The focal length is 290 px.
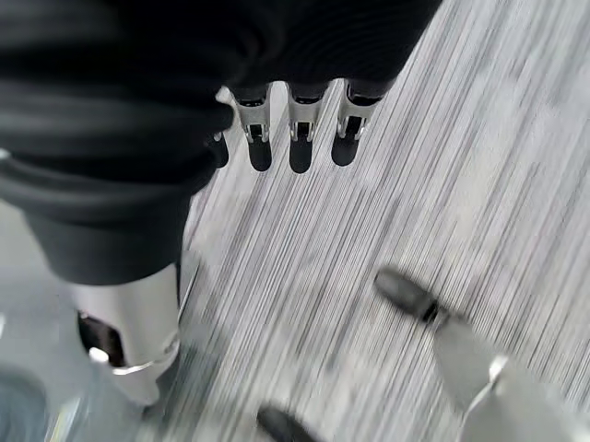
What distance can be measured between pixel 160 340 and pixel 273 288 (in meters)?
0.55

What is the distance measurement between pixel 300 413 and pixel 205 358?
0.743ft

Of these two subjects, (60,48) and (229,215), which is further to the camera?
(229,215)

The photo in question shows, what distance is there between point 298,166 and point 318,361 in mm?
501

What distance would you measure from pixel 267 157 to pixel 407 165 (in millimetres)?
469

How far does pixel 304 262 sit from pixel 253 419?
0.34m

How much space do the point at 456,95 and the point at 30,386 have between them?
0.79 m

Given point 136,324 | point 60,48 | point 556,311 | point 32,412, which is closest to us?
point 60,48

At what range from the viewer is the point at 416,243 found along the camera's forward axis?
553 millimetres

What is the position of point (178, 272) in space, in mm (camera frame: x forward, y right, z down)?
(68, -24, 9)

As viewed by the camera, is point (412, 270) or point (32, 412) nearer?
point (32, 412)

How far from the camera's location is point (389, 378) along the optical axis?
55.5cm

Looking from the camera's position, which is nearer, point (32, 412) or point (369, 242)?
point (32, 412)

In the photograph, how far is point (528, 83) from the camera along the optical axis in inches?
20.23

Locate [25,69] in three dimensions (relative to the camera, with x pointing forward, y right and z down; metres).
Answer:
(0.037, -0.032, -0.021)

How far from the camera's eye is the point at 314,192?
0.60m

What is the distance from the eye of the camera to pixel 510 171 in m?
0.52

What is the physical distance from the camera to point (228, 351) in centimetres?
62.2

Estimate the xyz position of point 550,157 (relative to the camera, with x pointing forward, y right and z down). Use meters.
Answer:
(0.506, 0.470, -0.135)

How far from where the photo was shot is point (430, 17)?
2.75 inches

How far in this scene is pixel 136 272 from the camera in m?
0.06

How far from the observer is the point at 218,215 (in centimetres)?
64.6

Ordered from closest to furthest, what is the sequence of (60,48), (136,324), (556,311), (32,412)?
(60,48) → (136,324) → (32,412) → (556,311)
